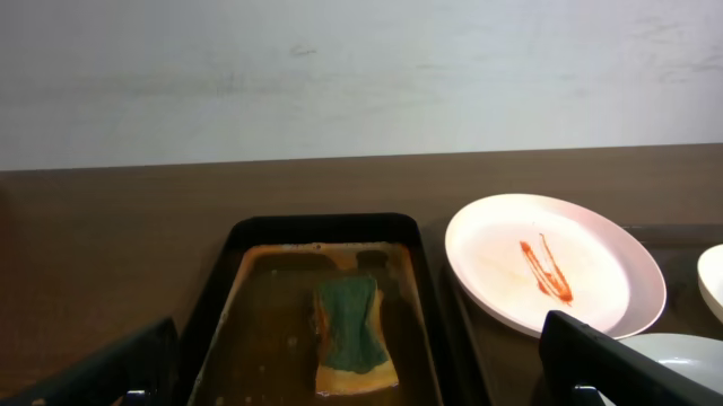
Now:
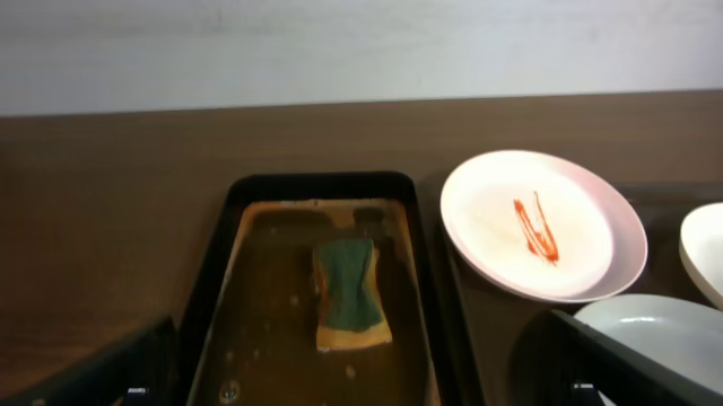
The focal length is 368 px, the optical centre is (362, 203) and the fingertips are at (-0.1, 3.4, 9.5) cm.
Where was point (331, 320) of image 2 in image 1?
[332, 360]
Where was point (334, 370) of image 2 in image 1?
out of view
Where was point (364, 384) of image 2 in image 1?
out of view
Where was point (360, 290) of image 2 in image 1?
[364, 328]
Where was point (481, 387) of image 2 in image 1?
out of view
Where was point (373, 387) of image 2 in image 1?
out of view
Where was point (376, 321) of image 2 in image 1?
[381, 361]
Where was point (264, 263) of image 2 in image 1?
[263, 305]
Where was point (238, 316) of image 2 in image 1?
[231, 359]
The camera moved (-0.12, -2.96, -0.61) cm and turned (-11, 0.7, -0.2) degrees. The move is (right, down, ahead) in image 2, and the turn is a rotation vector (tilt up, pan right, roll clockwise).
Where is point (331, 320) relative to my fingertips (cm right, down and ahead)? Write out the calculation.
Same point in image 1: (332, 360)
Lens distortion: small
Without the rotation = (332, 360) rotated by (11, -0.7, 0.2) degrees = (329, 282)
Shift in y = 282 − 320 = -38 px
Pixels from centre = 282 − 203 = 79 px
Depth = (focal length × move down − pixels from centre × move ahead) / shift = (368 × (-2.96) − 79 × (-0.61)) / (-38) = (-1089.28 − (-48.19)) / (-38) = -1041.09 / (-38) = 27.4 cm
Right of the camera = (x − centre x) × depth / focal length = (331 − 362) × 27.4 / 368 = -2.3 cm
Down from the camera = (y − centre y) × depth / focal length = (320 − 203) × 27.4 / 368 = 8.7 cm
From the fingertips = (right, down, depth) − fingertips = (-2.3, 8.7, 27.4) − (-0.1, 3.4, 9.5) = (-2.2, 5.3, 17.9) cm
Between the fingers? no
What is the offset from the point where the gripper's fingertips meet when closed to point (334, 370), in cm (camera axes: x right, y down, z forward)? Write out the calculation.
Same point in image 1: out of view, so can't triangulate
Depth ≈ 26.7 cm
Right of the camera = (x − centre x) × depth / focal length = (334 − 362) × 26.7 / 368 = -2.0 cm
Down from the camera = (y − centre y) × depth / focal length = (370 − 203) × 26.7 / 368 = 12.1 cm
From the fingertips = (right, down, depth) − fingertips = (-2.0, 12.1, 26.7) − (-0.1, 3.4, 9.5) = (-1.9, 8.7, 17.2) cm
Between the fingers? no
